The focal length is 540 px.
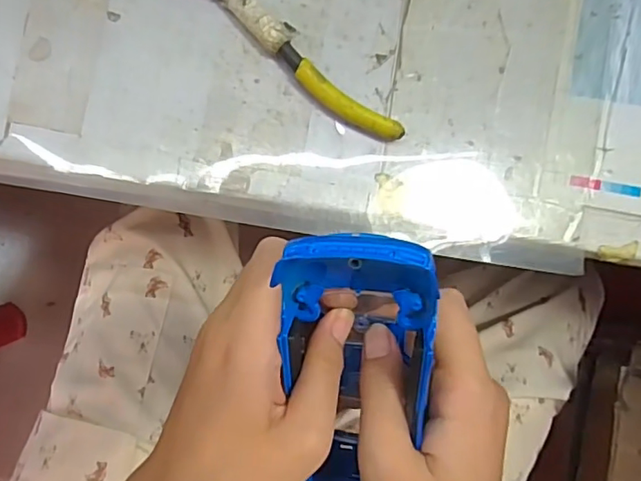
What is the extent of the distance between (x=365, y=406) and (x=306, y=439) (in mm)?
29

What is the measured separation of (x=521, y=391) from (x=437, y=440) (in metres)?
0.342

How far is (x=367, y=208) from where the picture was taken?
276mm

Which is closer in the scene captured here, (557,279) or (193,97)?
(193,97)

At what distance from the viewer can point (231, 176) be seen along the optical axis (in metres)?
0.268

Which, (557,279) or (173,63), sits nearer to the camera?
(173,63)

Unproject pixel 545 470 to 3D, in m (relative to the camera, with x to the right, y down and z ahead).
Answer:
(0.233, 0.246, 0.606)

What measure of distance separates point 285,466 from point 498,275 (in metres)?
0.455

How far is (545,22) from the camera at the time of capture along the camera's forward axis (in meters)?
0.294

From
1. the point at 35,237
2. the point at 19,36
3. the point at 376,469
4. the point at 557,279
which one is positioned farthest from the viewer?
the point at 35,237

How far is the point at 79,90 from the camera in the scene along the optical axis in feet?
0.867

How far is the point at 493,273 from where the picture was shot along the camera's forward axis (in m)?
0.600

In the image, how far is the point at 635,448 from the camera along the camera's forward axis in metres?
0.454

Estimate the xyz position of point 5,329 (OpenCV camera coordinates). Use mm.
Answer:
(-570, 161, 900)

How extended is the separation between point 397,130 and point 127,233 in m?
0.282

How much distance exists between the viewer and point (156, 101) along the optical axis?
0.879 ft

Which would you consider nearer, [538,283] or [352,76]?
[352,76]

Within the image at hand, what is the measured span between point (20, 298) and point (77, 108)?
0.849m

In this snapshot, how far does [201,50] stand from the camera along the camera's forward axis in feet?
0.897

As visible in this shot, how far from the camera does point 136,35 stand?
0.270m

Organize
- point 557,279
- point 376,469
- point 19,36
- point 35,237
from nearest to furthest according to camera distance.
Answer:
point 376,469 < point 19,36 < point 557,279 < point 35,237

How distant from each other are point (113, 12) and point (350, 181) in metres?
0.150

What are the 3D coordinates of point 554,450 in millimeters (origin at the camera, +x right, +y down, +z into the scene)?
(241, 222, 604)
